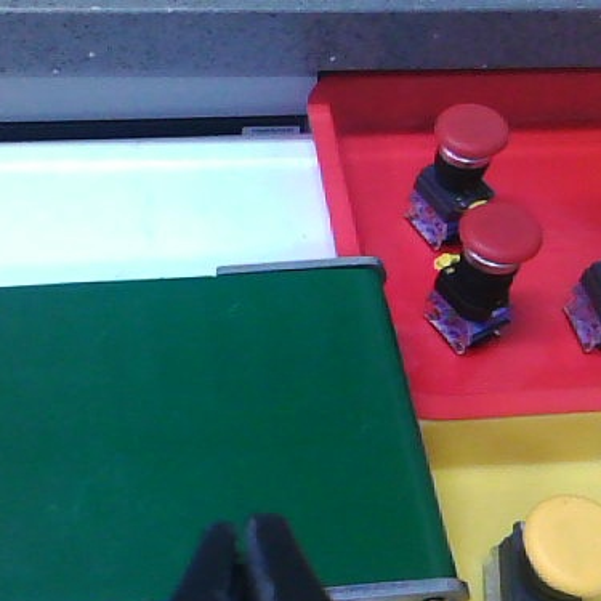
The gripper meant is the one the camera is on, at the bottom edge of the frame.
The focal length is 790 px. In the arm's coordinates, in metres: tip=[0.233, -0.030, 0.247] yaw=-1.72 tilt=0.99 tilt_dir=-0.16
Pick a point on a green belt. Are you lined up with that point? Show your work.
Green belt: pixel (52, 435)
Spot straight below the gripper: below the picture
Gap right in the picture: about -0.079 m
Gap up in the picture: about 0.122 m
Picture right, in the arm's axes = (cos(yaw), sin(yaw)) = (cos(-1.72), sin(-1.72)) = (-0.149, -0.989)
Picture up, in the arm's axes = (-sin(yaw), cos(yaw)) = (0.989, -0.149)
Move = gap right * picture right + gap up * picture up = -0.079 * (-0.149, -0.989) + 0.122 * (0.989, -0.149) = (0.132, 0.060) m
New position = tip + move = (0.233, -0.030) + (0.132, 0.060) = (0.365, 0.030) m
Distance to move = sqrt(0.132^2 + 0.060^2) = 0.145 m
Lined up (within 0.02 m)? 0.145 >= 0.02, so no
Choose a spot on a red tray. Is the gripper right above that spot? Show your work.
Red tray: pixel (564, 223)
Spot straight below the gripper: below the picture
Gap right in the picture: about 0.192 m
Gap up in the picture: about 0.307 m
Picture right, in the arm's axes = (cos(yaw), sin(yaw)) = (cos(-1.72), sin(-1.72)) = (-0.149, -0.989)
Picture up, in the arm's axes = (-sin(yaw), cos(yaw)) = (0.989, -0.149)
Move = gap right * picture right + gap up * picture up = 0.192 * (-0.149, -0.989) + 0.307 * (0.989, -0.149) = (0.275, -0.236) m
New position = tip + move = (0.233, -0.030) + (0.275, -0.236) = (0.508, -0.266) m
Distance to move = sqrt(0.275^2 + (-0.236)^2) = 0.362 m
Lined up (within 0.02 m)? 0.362 >= 0.02, so no
